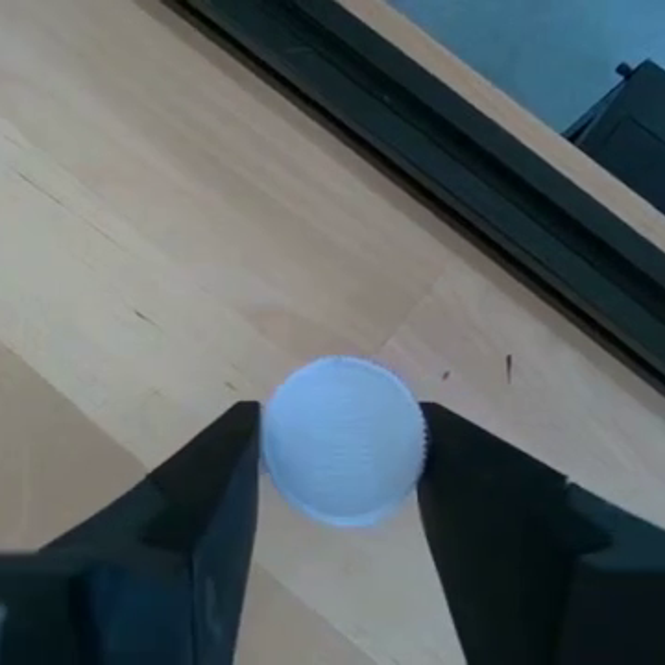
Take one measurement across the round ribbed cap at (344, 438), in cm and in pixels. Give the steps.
Actual size ≈ 2.7 cm
Edge pixels: (344, 355), (344, 527)
Size in the image = 527 - 355 = 172 px
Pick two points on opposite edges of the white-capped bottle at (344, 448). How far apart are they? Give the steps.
Actual size ≈ 2.7 cm
Edge pixels: (344, 355), (344, 527)
Size in the image = 527 - 355 = 172 px
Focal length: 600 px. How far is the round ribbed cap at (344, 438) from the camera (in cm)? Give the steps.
Depth = focal length · actual size / size in the image = 600 · 2.7 / 172 = 9.4 cm
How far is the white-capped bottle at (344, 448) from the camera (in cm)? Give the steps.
Depth = focal length · actual size / size in the image = 600 · 2.7 / 172 = 9.4 cm
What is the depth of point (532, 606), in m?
0.068
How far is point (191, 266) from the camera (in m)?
0.160
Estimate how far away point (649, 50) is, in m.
0.979
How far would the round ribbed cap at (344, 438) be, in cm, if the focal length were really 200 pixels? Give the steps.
Depth = focal length · actual size / size in the image = 200 · 2.7 / 172 = 3.1 cm
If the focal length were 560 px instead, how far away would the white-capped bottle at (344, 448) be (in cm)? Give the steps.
Depth = focal length · actual size / size in the image = 560 · 2.7 / 172 = 8.8 cm
